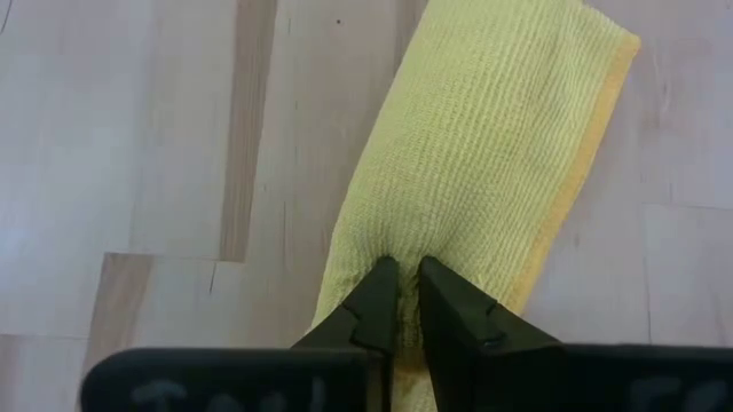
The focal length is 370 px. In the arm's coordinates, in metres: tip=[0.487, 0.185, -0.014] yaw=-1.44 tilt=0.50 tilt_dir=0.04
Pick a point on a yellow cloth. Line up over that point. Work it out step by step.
Yellow cloth: pixel (479, 150)
Where the gripper would land: (397, 270)
Offset right in the picture ~ 0.024 m
Offset up in the picture ~ 0.036 m
Picture right, in the arm's axes = (cos(yaw), sin(yaw)) = (cos(-1.44), sin(-1.44)) = (0.130, -0.991)
Picture up, in the arm's axes = (-sin(yaw), cos(yaw)) = (0.991, 0.130)
Move = offset right * picture right + offset up * picture up = 0.024 * (0.130, -0.991) + 0.036 * (0.991, 0.130) = (0.039, -0.019) m
Goal = tip + move = (0.487, 0.185) + (0.039, -0.019) = (0.526, 0.166) m
Length of the move = sqrt(0.039**2 + (-0.019)**2) = 0.043 m
Already lined up (within 0.02 m)? 0.043 >= 0.02, so no
